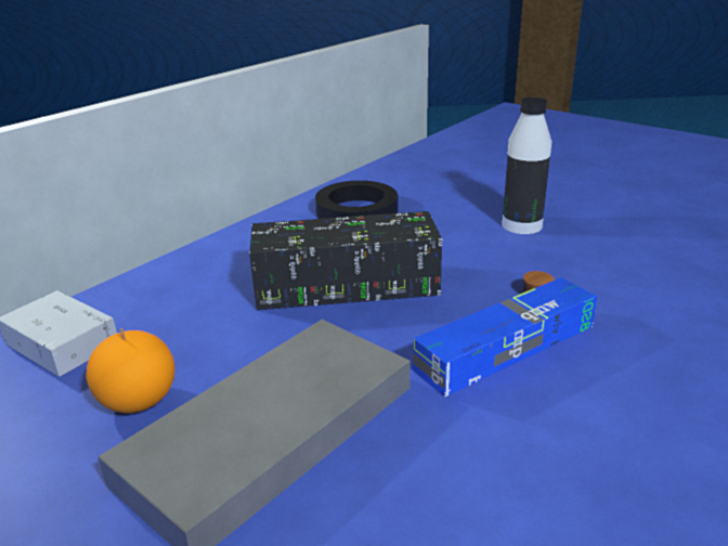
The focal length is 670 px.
I need to know which of the box at [345, 260] and pixel [218, 420] is farther from the camera.
1) pixel [218, 420]
2) the box at [345, 260]

2

distance camera pixel [412, 243]
1) 40.1 centimetres
2) 23.4 centimetres
3) 68.6 centimetres
4) 117.5 centimetres

3

What distance is the bottle at [527, 169] from the camera at?
1) 39.1 centimetres
2) 80.6 centimetres
3) 18.9 centimetres

2

